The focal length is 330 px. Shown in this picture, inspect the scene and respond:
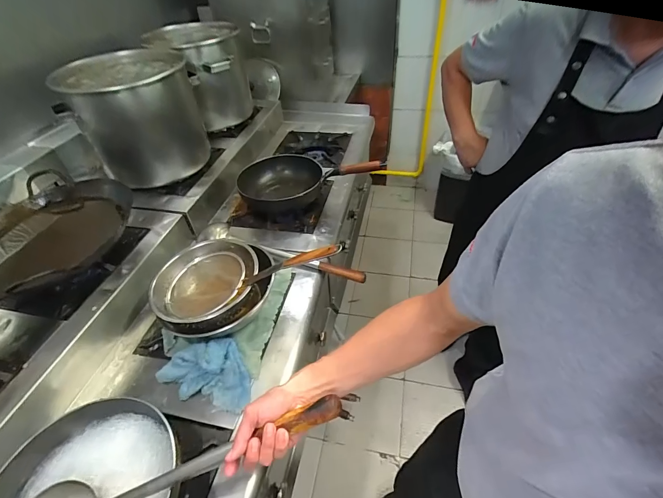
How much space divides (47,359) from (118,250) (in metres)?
0.298

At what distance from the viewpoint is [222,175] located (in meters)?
1.276

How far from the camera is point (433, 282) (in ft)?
6.216

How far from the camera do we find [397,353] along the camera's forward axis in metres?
0.470

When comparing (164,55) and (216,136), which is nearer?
(164,55)

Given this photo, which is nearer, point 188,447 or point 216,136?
point 188,447

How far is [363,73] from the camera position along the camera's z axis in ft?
6.665

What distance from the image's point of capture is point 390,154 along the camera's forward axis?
8.165 ft

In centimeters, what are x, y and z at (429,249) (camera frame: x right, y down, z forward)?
(59.1, 0.1, 200.2)

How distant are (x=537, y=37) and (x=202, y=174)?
100.0cm

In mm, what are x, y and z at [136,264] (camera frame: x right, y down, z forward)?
(-506, 40, 860)

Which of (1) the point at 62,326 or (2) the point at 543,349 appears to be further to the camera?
(1) the point at 62,326

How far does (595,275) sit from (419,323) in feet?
0.861

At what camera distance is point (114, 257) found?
86.2 cm

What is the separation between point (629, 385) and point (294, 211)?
93.9cm

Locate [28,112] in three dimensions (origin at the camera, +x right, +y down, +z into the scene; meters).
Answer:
(-1.028, -0.465, 1.126)

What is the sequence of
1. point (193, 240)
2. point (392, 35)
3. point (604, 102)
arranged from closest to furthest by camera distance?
point (604, 102) → point (193, 240) → point (392, 35)

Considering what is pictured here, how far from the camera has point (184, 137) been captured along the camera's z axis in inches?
44.31

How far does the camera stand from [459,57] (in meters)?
0.875

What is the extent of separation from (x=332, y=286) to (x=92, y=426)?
0.683m

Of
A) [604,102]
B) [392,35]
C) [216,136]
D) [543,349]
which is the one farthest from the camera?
[392,35]

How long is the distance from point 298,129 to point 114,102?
81.3 cm

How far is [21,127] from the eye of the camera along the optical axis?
1.157m
